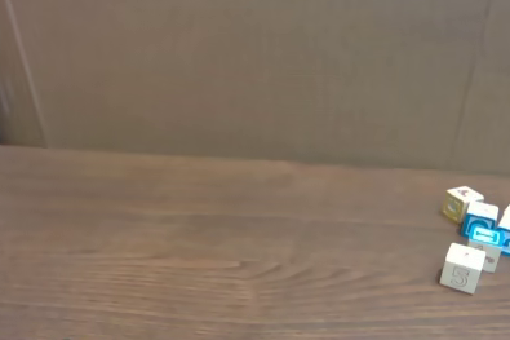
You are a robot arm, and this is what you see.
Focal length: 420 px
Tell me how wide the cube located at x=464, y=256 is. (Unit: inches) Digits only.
1.1
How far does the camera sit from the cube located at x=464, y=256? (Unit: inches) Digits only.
14.2
